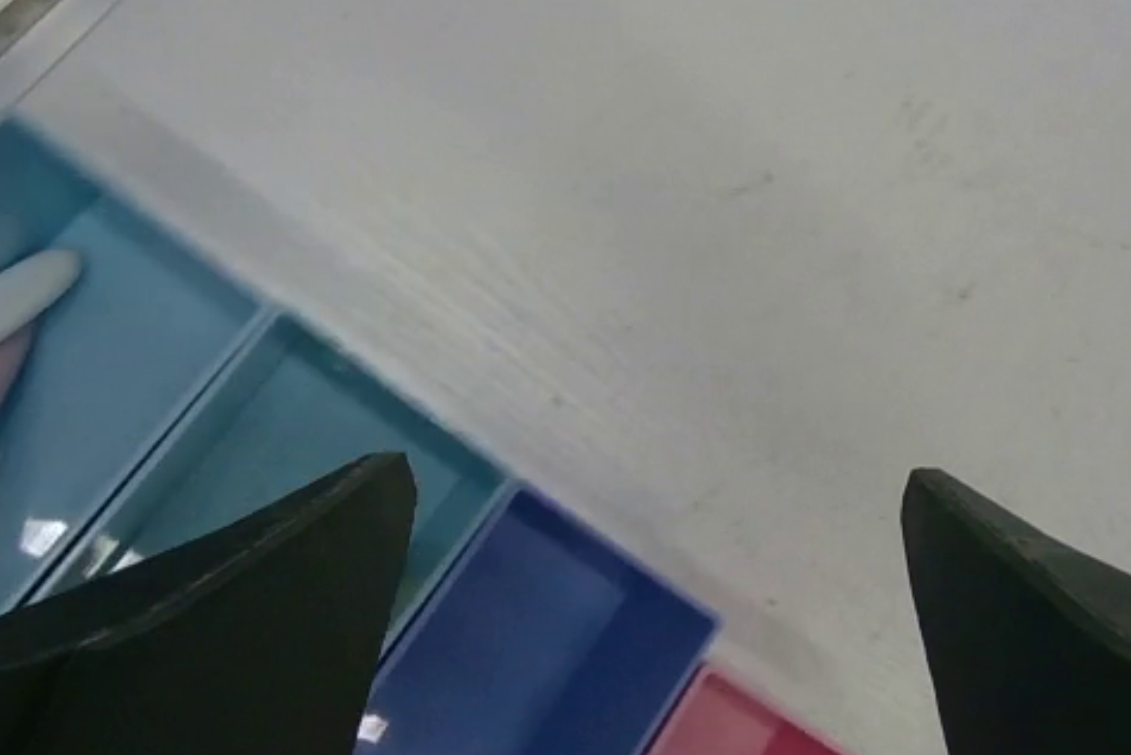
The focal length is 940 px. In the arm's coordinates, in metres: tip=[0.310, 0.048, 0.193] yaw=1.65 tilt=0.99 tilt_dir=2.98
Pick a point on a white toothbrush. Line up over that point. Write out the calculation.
White toothbrush: pixel (5, 303)
Spot straight below the gripper: (492, 456)
Gap right in the image ≈ -0.136 m
Gap up in the image ≈ 0.041 m
Image right, in the arm's axes = (cos(yaw), sin(yaw)) = (cos(1.65), sin(1.65)) = (-0.079, 0.997)
Image up, in the arm's axes = (-sin(yaw), cos(yaw)) = (-0.997, -0.079)
Move = gap right × image right + gap up × image up = -0.136 × (-0.079, 0.997) + 0.041 × (-0.997, -0.079) = (-0.030, -0.139) m
Goal = tip + move = (0.310, 0.048) + (-0.030, -0.139) = (0.280, -0.091) m
Distance to move = √((-0.030)² + (-0.139)²) = 0.142 m
Lined up before moving (within 0.02 m)? 0.142 ≥ 0.02, so no
